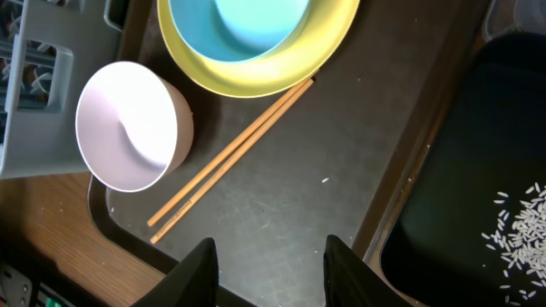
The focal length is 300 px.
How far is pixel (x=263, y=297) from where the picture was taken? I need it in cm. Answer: 28.8
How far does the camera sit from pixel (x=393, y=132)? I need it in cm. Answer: 24.0
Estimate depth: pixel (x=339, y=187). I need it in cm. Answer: 25.7
